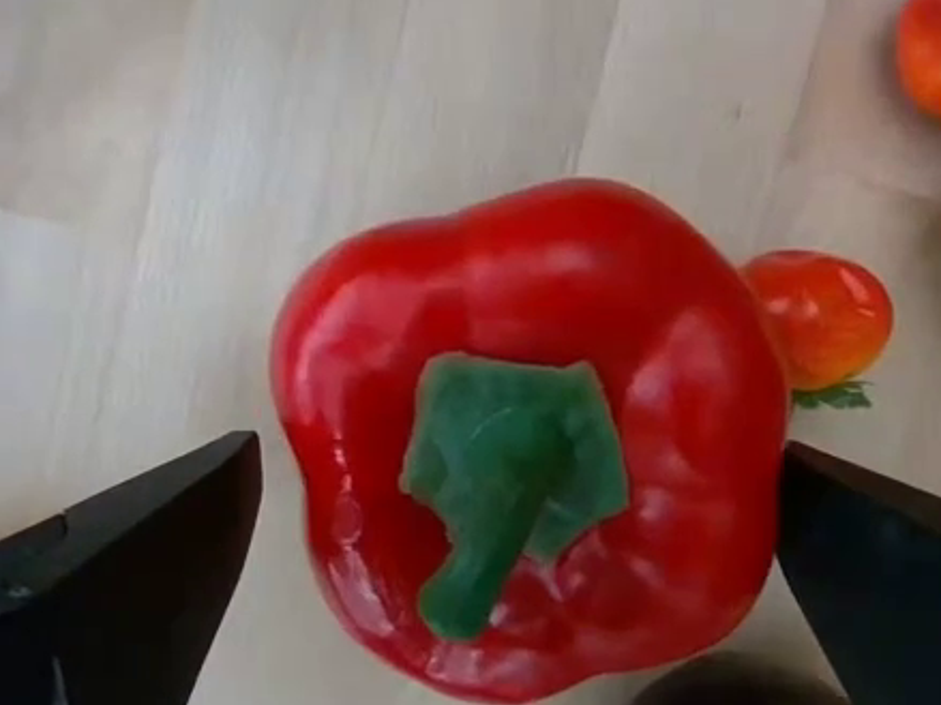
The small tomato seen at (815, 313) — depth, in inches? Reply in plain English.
From the lens, the small tomato seen at (815, 313) is about 5.4 inches away.
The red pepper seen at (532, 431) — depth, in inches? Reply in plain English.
From the lens, the red pepper seen at (532, 431) is about 3.3 inches away.
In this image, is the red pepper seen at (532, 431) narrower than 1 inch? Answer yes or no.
no
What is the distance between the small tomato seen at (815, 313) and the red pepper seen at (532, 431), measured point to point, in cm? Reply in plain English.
As the crow flies, the small tomato seen at (815, 313) to the red pepper seen at (532, 431) is 8.7 centimetres.
